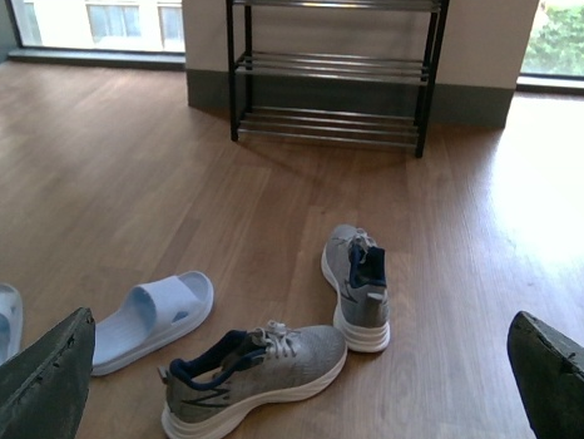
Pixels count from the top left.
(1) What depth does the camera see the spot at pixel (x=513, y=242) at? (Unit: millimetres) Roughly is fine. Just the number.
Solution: 989
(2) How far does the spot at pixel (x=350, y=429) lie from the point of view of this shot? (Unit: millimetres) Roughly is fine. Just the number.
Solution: 649
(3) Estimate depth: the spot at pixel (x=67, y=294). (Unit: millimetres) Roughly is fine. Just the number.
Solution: 829
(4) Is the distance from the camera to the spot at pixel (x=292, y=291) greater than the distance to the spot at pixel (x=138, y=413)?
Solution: Yes
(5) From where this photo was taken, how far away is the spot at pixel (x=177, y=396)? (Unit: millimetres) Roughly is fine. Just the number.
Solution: 610
